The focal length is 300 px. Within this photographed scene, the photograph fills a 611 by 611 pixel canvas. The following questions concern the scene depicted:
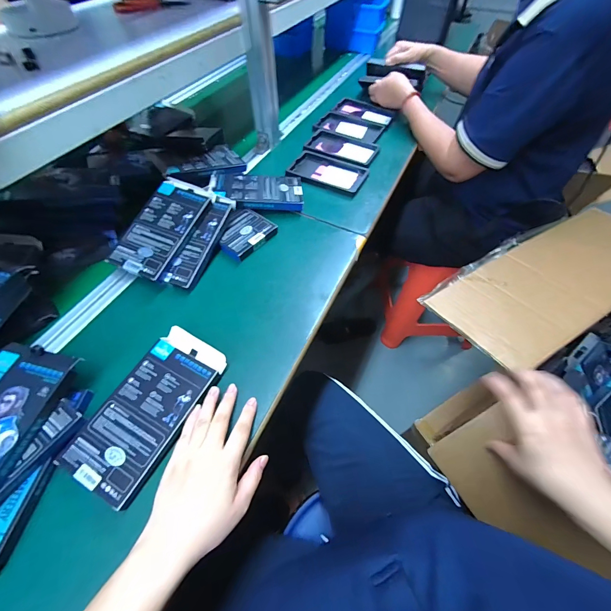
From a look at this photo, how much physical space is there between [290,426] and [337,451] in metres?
0.49

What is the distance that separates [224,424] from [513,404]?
1.132 feet

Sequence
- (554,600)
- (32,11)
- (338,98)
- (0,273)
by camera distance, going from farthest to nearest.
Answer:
(338,98)
(32,11)
(0,273)
(554,600)

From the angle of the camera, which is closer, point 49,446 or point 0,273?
point 49,446

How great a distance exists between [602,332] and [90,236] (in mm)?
985

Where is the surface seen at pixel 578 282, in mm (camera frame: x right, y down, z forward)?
(458, -39, 503)

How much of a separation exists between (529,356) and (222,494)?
0.44 m

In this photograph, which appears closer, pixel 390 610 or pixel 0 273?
pixel 390 610

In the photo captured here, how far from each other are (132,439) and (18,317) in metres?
0.25

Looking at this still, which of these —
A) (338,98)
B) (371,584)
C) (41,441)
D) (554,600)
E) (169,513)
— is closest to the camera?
(554,600)

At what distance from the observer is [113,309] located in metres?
0.45

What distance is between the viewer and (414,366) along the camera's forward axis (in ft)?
3.88

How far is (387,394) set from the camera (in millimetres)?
1204

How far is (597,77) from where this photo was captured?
1.654ft

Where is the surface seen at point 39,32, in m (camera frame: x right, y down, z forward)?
(-0.399, -0.411, 0.451)

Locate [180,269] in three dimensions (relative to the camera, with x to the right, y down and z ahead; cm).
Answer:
(-19.6, -5.7, 46.9)

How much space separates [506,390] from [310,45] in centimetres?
125.6

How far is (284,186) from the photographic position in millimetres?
588

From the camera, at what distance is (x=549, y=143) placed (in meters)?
0.59

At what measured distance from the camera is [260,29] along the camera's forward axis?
0.54m

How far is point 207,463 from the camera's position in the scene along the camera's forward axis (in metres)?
0.32

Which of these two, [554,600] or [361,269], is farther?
[361,269]

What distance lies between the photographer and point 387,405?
47.23 inches
